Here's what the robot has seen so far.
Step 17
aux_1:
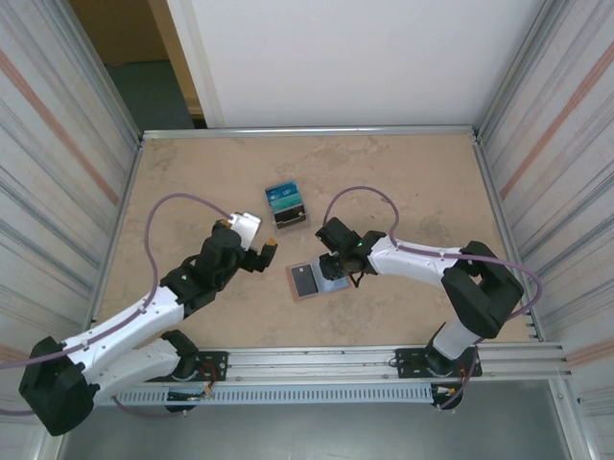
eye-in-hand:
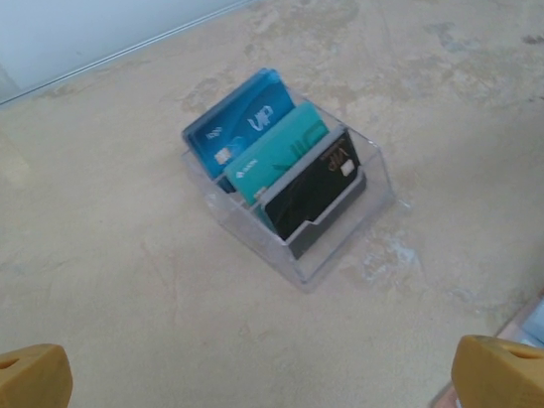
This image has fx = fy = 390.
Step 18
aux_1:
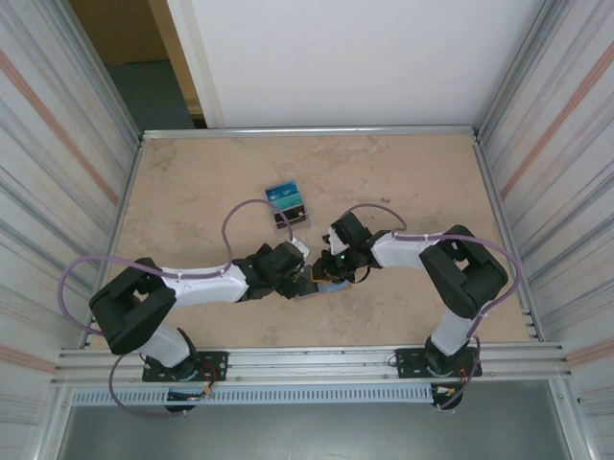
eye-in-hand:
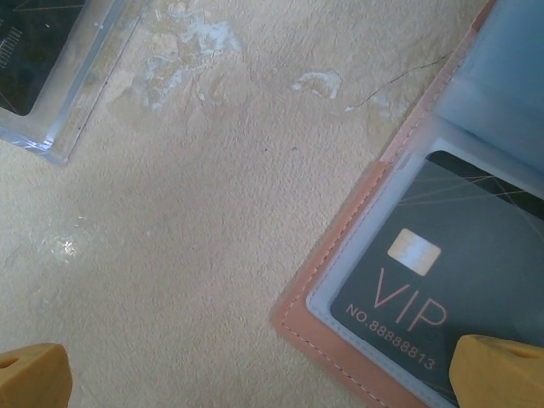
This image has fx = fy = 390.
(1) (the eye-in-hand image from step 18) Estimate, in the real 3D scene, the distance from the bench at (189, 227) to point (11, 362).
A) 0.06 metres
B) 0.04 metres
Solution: A
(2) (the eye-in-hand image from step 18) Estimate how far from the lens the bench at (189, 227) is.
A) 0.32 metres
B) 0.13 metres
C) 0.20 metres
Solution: B
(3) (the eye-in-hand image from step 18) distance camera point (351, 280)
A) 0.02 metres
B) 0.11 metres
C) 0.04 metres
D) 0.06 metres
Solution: B
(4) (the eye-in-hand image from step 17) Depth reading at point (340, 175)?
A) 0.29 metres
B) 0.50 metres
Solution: A
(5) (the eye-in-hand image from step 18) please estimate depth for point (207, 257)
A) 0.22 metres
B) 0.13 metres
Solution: B
